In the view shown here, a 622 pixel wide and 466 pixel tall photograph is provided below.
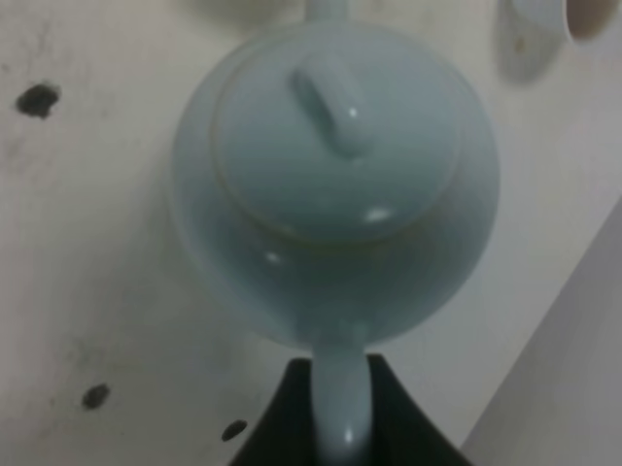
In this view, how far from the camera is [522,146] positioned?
31.6 centimetres

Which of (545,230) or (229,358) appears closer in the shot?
(229,358)

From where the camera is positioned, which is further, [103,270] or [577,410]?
[577,410]

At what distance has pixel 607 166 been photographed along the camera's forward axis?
0.377 meters

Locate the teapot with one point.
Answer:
(335, 183)

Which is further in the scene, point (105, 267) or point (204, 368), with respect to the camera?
point (204, 368)

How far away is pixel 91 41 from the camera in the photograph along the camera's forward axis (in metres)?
0.174

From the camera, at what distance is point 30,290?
7.51 inches

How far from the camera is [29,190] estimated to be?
17.9 centimetres

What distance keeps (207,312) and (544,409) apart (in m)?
0.286

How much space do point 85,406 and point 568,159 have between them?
285 millimetres

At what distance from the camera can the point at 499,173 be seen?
11.79 inches

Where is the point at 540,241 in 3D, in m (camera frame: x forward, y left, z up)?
(0.362, -0.138, -0.004)

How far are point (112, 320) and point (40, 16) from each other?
102 mm

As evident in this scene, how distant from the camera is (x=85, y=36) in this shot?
0.173 meters

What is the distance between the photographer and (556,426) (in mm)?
407

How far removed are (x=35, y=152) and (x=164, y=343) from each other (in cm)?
8.8

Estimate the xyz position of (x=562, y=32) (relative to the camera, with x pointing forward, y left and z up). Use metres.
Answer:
(0.241, -0.100, 0.081)
